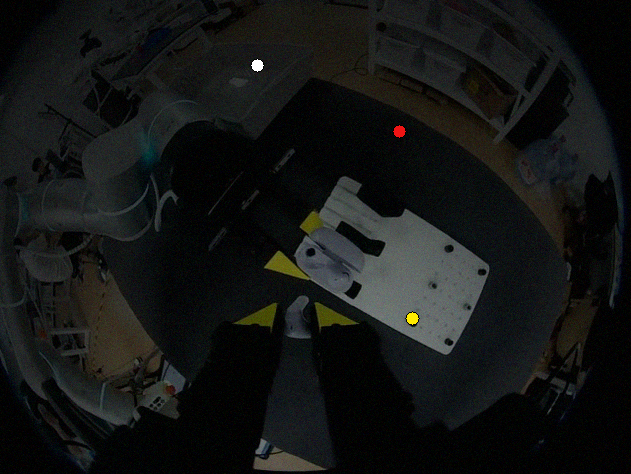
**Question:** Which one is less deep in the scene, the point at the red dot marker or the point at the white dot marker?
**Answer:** the point at the red dot marker

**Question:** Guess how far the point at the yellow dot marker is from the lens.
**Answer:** around 0.248 m

